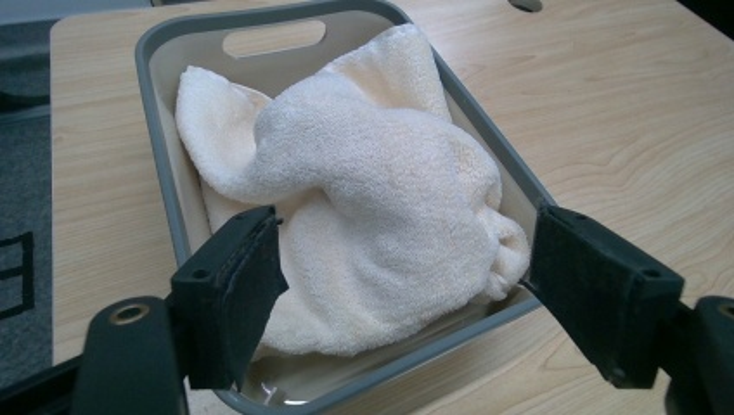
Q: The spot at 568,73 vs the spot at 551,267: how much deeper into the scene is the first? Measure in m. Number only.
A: 0.336
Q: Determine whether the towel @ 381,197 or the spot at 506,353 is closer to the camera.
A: towel @ 381,197
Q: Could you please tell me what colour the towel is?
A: The towel is a cream or off-white colour.
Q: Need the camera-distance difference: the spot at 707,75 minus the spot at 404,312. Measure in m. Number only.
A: 0.272
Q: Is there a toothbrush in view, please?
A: No, there isn't.
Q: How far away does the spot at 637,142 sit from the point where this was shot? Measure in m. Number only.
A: 0.380
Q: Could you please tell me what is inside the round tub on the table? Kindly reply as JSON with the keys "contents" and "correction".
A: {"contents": "a towel", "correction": "The tub is roughly rectangular, not round."}
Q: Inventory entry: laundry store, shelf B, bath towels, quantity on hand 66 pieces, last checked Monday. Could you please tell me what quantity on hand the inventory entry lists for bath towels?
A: The entry lists 66 pieces on hand.
